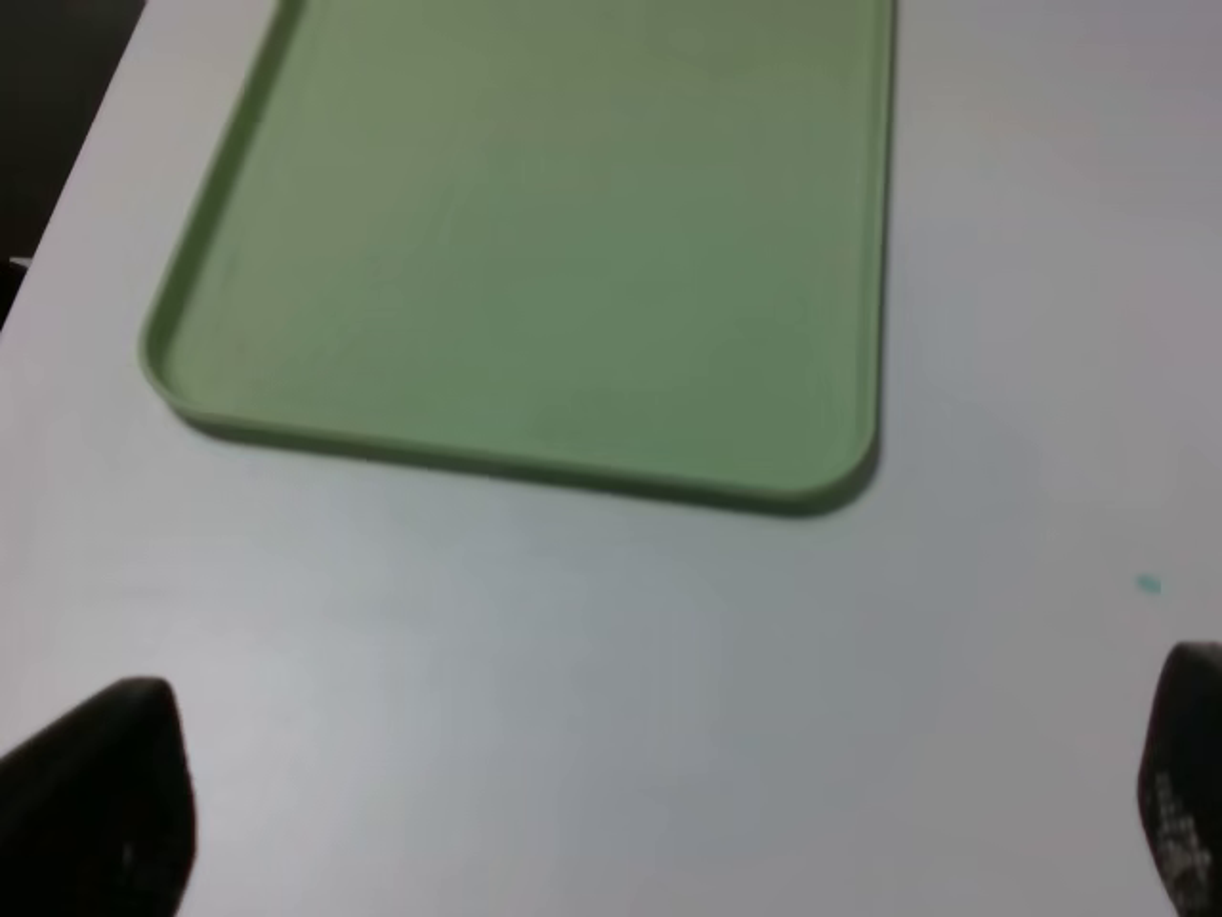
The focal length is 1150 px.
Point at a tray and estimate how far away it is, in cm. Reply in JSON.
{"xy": [548, 239], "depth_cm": 45.7}
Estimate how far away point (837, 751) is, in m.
0.362
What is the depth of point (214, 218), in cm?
45.7
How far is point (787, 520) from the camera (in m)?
0.402
